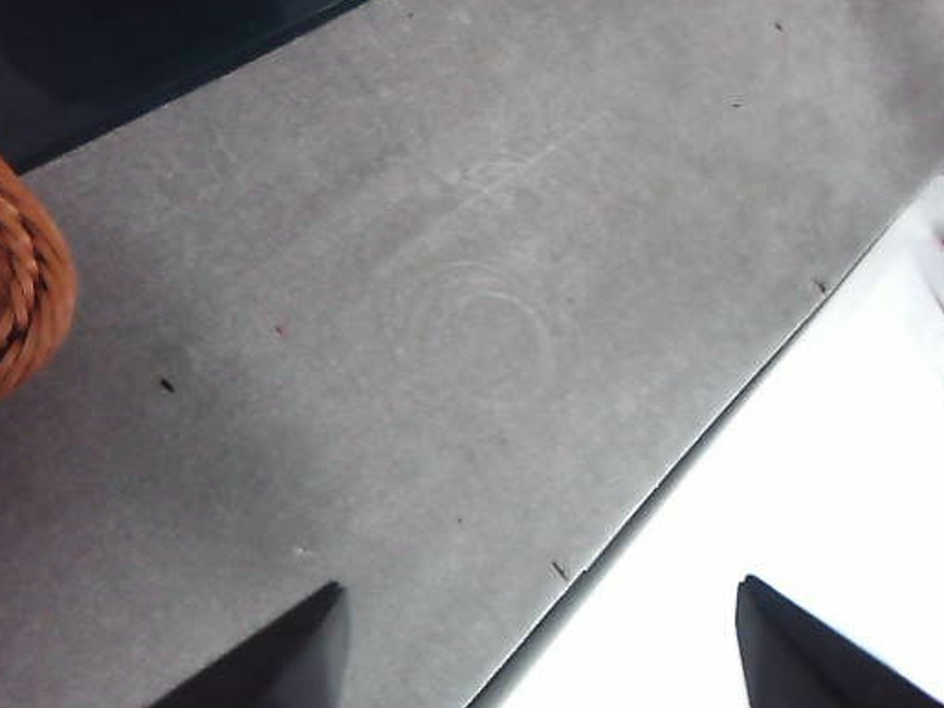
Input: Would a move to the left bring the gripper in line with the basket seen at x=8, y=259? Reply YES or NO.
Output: YES.
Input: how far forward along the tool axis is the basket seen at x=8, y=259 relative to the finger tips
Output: Around 111mm.
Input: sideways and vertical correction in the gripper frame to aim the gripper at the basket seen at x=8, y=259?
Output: Left by 140mm and up by 30mm.
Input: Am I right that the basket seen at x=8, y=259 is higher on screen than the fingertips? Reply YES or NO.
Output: YES.
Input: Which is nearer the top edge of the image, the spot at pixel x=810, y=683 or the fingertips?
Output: The fingertips.
